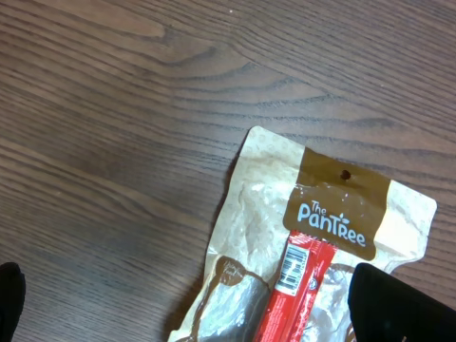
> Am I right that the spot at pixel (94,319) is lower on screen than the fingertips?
yes
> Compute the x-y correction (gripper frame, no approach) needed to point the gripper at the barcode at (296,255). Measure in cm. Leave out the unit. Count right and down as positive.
(7.9, 7.1)
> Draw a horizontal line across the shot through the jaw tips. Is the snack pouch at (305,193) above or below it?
above
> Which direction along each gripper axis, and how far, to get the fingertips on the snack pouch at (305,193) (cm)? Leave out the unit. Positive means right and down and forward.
(8.8, 3.8, 12.0)
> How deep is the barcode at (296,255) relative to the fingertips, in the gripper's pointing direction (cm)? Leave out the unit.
9.3
